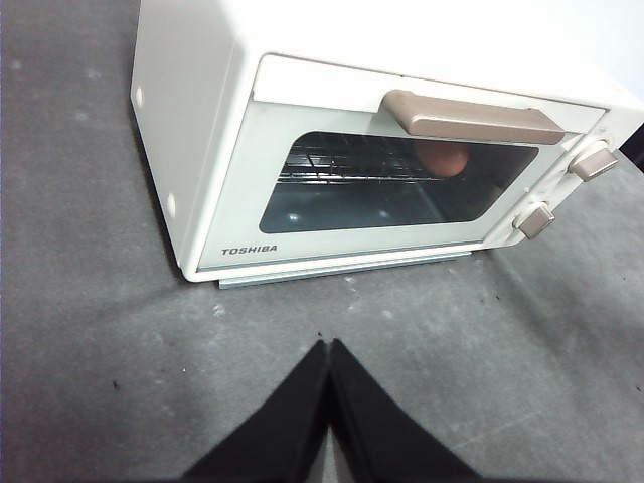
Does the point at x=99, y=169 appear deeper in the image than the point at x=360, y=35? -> yep
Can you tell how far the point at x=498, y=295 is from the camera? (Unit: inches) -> 18.7 inches
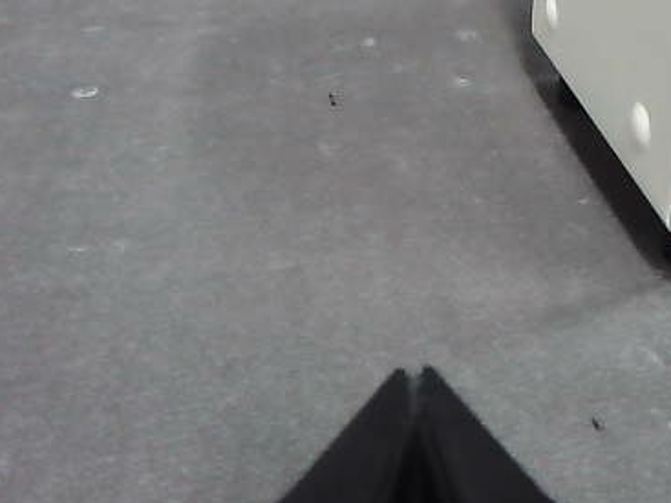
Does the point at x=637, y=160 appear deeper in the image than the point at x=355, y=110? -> nope
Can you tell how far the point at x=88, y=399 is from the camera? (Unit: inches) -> 11.6 inches
